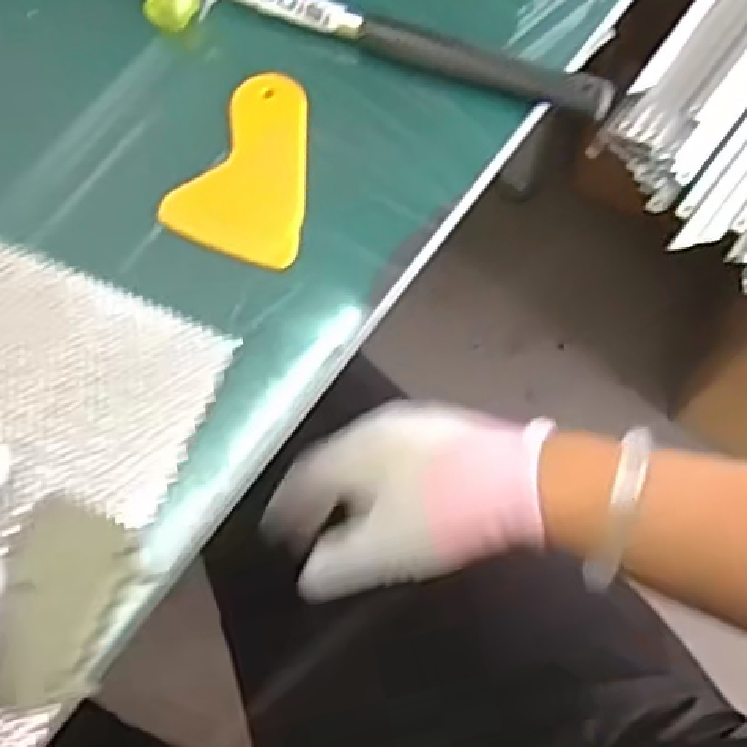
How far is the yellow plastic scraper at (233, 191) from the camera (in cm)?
48.9
